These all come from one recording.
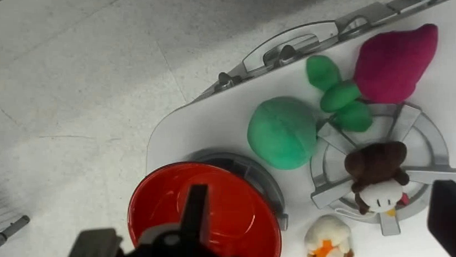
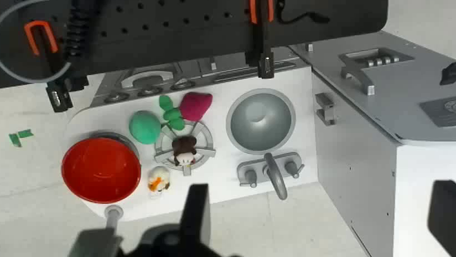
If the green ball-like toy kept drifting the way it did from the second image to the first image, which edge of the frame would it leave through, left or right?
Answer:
right
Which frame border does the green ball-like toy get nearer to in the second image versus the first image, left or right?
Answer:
left
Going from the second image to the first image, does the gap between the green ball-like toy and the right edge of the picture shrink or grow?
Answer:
shrink
